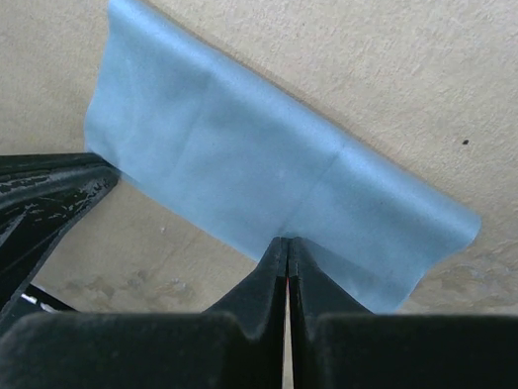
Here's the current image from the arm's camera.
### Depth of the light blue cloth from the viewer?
Looks like 0.140 m.

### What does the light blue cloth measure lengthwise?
Maybe 0.140 m.

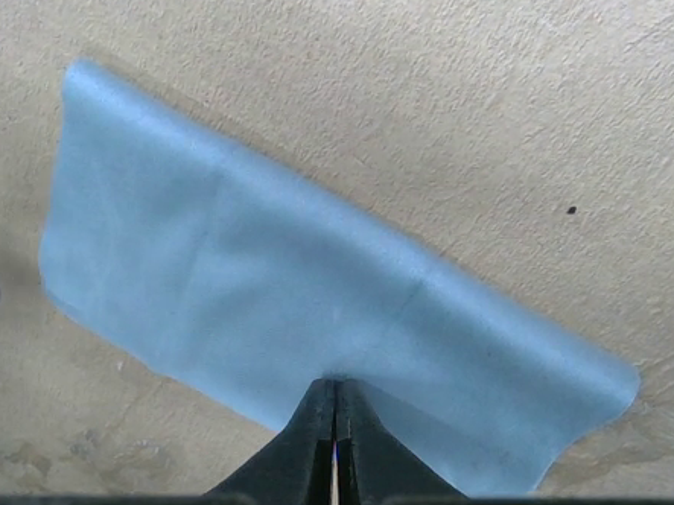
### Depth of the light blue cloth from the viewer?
Looks like 0.145 m.

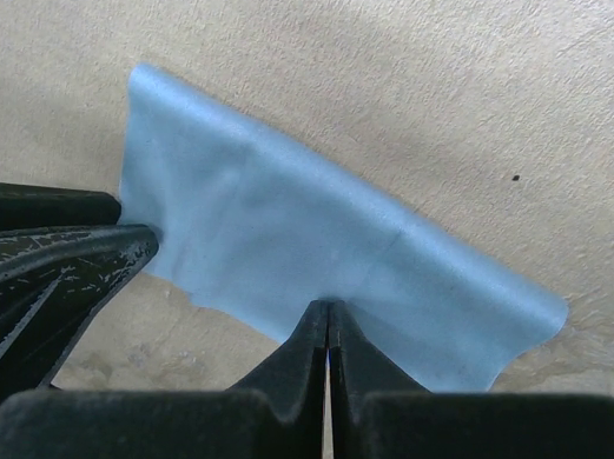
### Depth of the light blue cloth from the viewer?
Looks like 0.145 m.

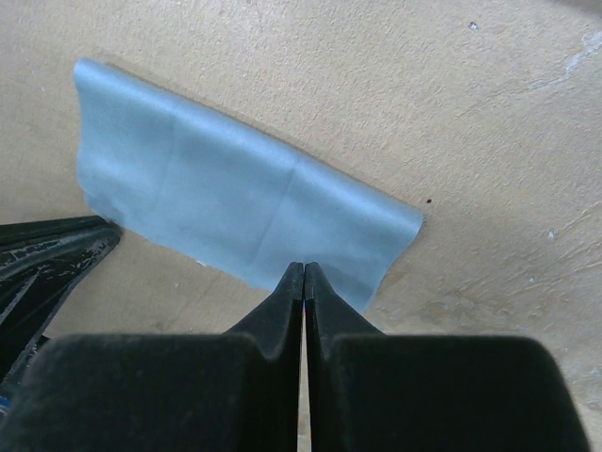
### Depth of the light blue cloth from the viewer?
Looks like 0.154 m.

